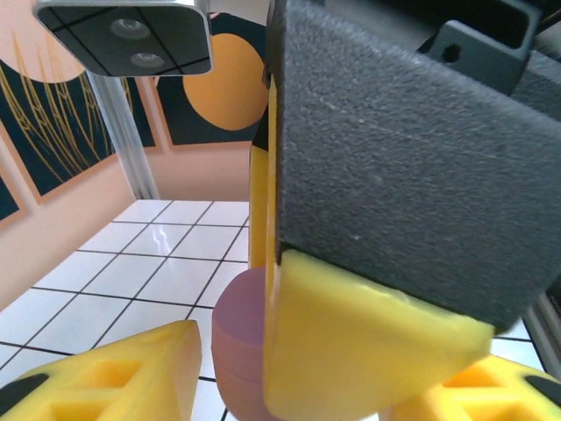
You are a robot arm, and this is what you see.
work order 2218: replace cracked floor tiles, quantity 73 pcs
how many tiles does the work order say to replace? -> 73 pcs
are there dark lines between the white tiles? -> yes, there are
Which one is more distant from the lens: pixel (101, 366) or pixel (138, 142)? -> Pixel (138, 142).
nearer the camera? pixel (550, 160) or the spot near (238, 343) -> Pixel (550, 160).
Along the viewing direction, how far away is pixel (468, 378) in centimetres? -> 6.5 centimetres.
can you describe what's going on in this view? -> a black and yellow object fills much of the view up close, with a purplish rounded object partly hidden beside it and yellow gripper fingers at the bottom corners. behind them is a white tiled surface, with peach walls, dark artwork and a metal post further back.
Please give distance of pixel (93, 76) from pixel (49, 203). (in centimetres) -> 27.4 centimetres.
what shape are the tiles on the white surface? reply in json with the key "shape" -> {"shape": "square"}
